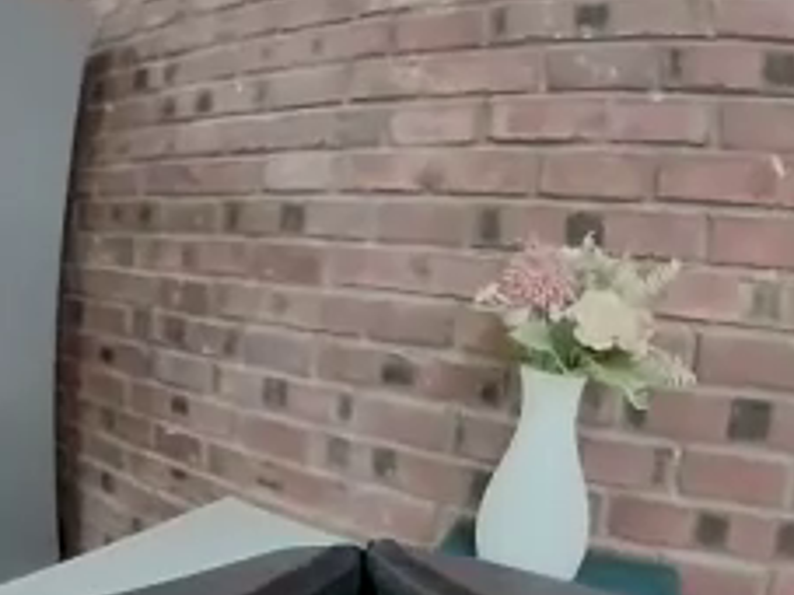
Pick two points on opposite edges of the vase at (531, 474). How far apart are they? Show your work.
Real span ~ 8.0 cm
Edge pixels: (494, 474), (582, 474)
Span in pixels = 582 - 494 = 88 px
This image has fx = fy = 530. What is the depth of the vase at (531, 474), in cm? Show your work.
Depth = focal length * real span / span in pixels = 530 * 8.0 / 88 = 48.2 cm
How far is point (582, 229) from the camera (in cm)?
54.5
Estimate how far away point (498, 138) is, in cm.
59.0
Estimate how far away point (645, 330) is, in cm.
39.8
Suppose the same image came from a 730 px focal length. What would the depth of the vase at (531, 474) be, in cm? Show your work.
Depth = focal length * real span / span in pixels = 730 * 8.0 / 88 = 66.4 cm
